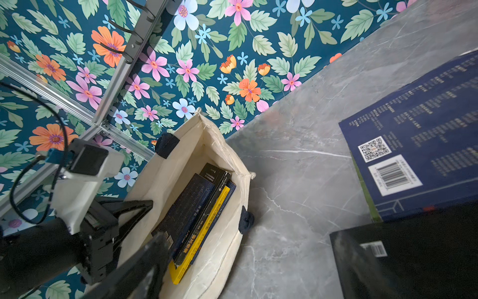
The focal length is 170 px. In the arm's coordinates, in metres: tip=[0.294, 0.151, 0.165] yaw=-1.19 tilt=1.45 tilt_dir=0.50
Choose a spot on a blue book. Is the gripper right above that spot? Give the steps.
Blue book: pixel (412, 136)
Where the gripper would land: below the image
Gap right in the image ≈ 0.123 m
Gap up in the image ≈ 0.094 m
Image right, in the arm's axes = (cos(yaw), sin(yaw)) = (cos(-1.19), sin(-1.19)) = (0.372, -0.928)
Image up, in the arm's axes = (-sin(yaw), cos(yaw)) = (0.928, 0.372)
Move = gap right × image right + gap up × image up = 0.123 × (0.372, -0.928) + 0.094 × (0.928, 0.372) = (0.133, -0.079) m
New position = tip + move = (0.294, 0.151) + (0.133, -0.079) = (0.427, 0.072) m
Length of the move = √(0.133² + (-0.079)²) = 0.155 m
Lined up (within 0.02 m)? 0.155 ≥ 0.02, so no
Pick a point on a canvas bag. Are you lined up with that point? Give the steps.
Canvas bag: pixel (165, 177)
Where the gripper would land: below the image
Gap right in the image ≈ -0.193 m
Gap up in the image ≈ 0.166 m
Image right, in the arm's axes = (cos(yaw), sin(yaw)) = (cos(-1.19), sin(-1.19)) = (0.372, -0.928)
Image up, in the arm's axes = (-sin(yaw), cos(yaw)) = (0.928, 0.372)
Move = gap right × image right + gap up × image up = -0.193 × (0.372, -0.928) + 0.166 × (0.928, 0.372) = (0.082, 0.241) m
New position = tip + move = (0.294, 0.151) + (0.082, 0.241) = (0.376, 0.392) m
Length of the move = √(0.082² + 0.241²) = 0.255 m
Lined up (within 0.02 m)? 0.255 ≥ 0.02, so no
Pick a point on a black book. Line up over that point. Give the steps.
Black book: pixel (183, 213)
Where the gripper would land: below the image
Gap right in the image ≈ -0.283 m
Gap up in the image ≈ 0.182 m
Image right, in the arm's axes = (cos(yaw), sin(yaw)) = (cos(-1.19), sin(-1.19)) = (0.372, -0.928)
Image up, in the arm's axes = (-sin(yaw), cos(yaw)) = (0.928, 0.372)
Move = gap right × image right + gap up × image up = -0.283 × (0.372, -0.928) + 0.182 × (0.928, 0.372) = (0.064, 0.330) m
New position = tip + move = (0.294, 0.151) + (0.064, 0.330) = (0.358, 0.481) m
Length of the move = √(0.064² + 0.330²) = 0.336 m
Lined up to begin with (within 0.02 m)? 0.336 ≥ 0.02, so no
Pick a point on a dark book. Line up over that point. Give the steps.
Dark book: pixel (213, 173)
Where the gripper would land: below the image
Gap right in the image ≈ -0.195 m
Gap up in the image ≈ 0.246 m
Image right, in the arm's axes = (cos(yaw), sin(yaw)) = (cos(-1.19), sin(-1.19)) = (0.372, -0.928)
Image up, in the arm's axes = (-sin(yaw), cos(yaw)) = (0.928, 0.372)
Move = gap right × image right + gap up × image up = -0.195 × (0.372, -0.928) + 0.246 × (0.928, 0.372) = (0.156, 0.272) m
New position = tip + move = (0.294, 0.151) + (0.156, 0.272) = (0.450, 0.423) m
Length of the move = √(0.156² + 0.272²) = 0.314 m
Lined up to begin with (within 0.02 m)? 0.314 ≥ 0.02, so no
